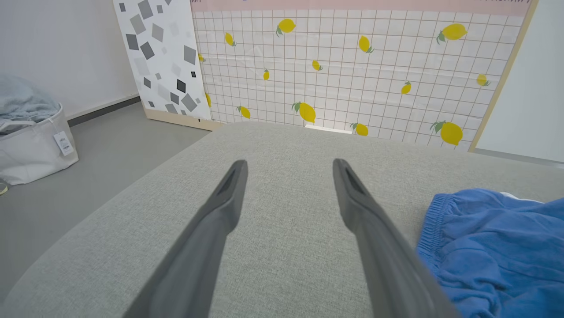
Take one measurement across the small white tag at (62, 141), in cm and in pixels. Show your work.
Physical size ≈ 10.6 cm
Edges: (58, 133), (69, 153)
Size in pixels = √((69 − 58)² + (153 − 133)²) = 23 px
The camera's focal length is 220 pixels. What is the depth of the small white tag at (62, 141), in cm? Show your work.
Depth = focal length × physical size ÷ size in pixels = 220 × 10.6 ÷ 23 = 101.4 cm
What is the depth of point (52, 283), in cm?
21.8
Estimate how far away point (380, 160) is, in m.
0.367
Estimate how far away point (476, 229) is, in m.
0.195
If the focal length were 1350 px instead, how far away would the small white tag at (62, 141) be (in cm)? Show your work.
Depth = focal length × physical size ÷ size in pixels = 1350 × 10.6 ÷ 23 = 622.2 cm
